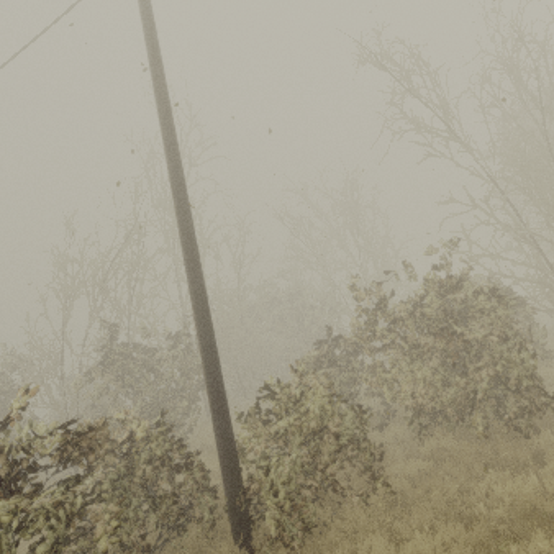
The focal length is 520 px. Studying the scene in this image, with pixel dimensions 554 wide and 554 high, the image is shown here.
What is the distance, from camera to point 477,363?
9923 mm

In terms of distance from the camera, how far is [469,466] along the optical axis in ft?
28.6

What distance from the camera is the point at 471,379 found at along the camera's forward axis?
959cm

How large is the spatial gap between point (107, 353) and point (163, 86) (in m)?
10.1

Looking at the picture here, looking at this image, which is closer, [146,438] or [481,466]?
[481,466]

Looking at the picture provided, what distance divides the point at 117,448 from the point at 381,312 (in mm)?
5292

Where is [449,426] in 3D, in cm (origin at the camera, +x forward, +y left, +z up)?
(992, -325, -271)

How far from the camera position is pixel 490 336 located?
941 centimetres

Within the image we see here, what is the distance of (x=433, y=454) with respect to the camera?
9950 mm

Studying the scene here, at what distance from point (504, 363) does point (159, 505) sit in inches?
238

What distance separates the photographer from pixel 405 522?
8.13 metres

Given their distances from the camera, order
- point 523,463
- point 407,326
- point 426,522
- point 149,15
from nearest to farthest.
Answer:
point 426,522 < point 523,463 < point 149,15 < point 407,326

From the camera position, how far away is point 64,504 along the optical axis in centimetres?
684

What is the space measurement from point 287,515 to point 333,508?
1660 mm

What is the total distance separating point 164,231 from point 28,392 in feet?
57.1

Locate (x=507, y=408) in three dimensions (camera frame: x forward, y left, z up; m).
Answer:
(9.45, -4.17, -2.32)

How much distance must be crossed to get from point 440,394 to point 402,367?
4.18ft

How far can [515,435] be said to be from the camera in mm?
9114

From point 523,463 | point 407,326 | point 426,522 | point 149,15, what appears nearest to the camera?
point 426,522

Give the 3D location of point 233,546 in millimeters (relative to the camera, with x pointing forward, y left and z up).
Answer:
(8235, 534, -3716)

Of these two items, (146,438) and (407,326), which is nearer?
(146,438)

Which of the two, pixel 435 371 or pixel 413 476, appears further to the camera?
pixel 435 371

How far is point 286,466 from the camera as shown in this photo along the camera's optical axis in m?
7.82
